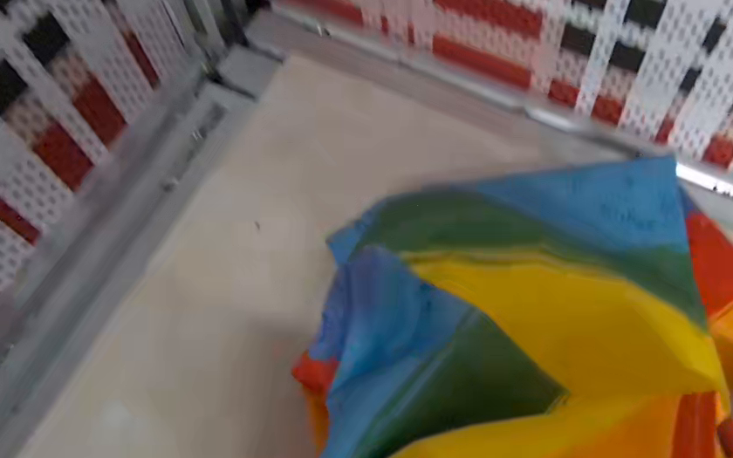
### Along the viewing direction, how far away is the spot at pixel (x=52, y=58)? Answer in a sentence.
In camera coordinates, the spot at pixel (x=52, y=58) has a depth of 366 mm.

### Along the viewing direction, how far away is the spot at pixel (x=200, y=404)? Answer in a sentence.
In camera coordinates, the spot at pixel (x=200, y=404) has a depth of 296 mm.

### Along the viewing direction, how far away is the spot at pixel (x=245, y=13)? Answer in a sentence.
In camera coordinates, the spot at pixel (x=245, y=13) has a depth of 432 mm.

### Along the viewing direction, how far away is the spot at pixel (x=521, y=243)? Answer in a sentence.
In camera coordinates, the spot at pixel (x=521, y=243) has a depth of 243 mm.

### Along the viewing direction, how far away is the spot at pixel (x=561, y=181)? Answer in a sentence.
In camera coordinates, the spot at pixel (x=561, y=181) has a depth of 311 mm.

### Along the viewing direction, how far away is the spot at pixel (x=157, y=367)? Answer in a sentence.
In camera coordinates, the spot at pixel (x=157, y=367) has a depth of 307 mm.

